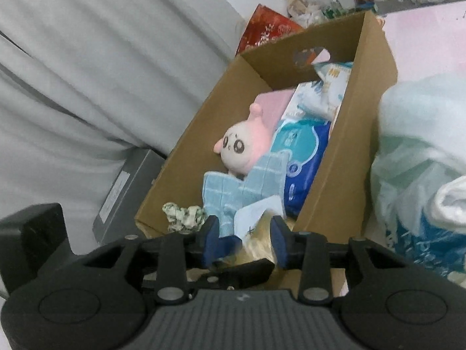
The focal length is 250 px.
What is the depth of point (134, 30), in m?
1.30
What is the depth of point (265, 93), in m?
0.50
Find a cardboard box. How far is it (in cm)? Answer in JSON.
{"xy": [338, 205], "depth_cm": 19.3}
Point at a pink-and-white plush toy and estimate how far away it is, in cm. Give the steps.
Position in the image: (248, 140)
Opposite edges: (224, 165), (263, 123)
Apparent size = sqrt((263 - 224)**2 + (165 - 123)**2) = 57 px
True size ~ 9.4 cm
Distance = focal length * true size / apparent size = 250 * 9.4 / 57 = 41.2 cm
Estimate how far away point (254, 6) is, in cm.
138.4
